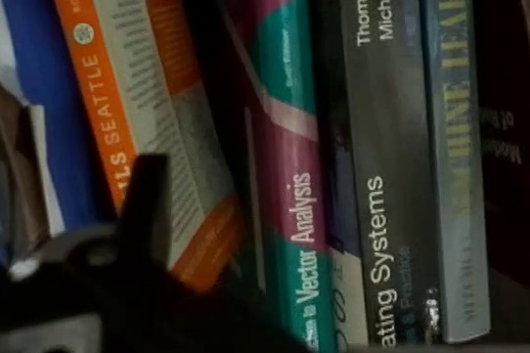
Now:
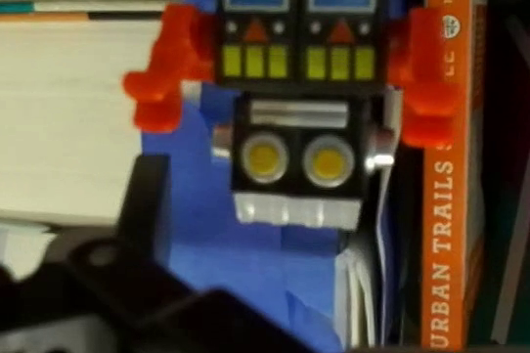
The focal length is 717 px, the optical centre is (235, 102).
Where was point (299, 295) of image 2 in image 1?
out of view
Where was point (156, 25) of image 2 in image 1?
out of view
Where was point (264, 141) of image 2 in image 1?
out of view
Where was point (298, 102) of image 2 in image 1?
out of view
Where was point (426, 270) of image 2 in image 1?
hidden
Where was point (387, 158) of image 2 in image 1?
out of view
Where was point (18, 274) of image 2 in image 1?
out of view
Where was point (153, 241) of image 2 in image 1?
on the gripper
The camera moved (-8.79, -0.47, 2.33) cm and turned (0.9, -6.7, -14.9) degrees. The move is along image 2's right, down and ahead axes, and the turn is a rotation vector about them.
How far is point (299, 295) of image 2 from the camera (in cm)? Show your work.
In image 1: out of view, so can't triangulate
Depth by eye ≈ 22.2 cm
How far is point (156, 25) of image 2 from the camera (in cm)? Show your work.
In image 1: out of view, so can't triangulate
Depth by eye ≈ 22.5 cm
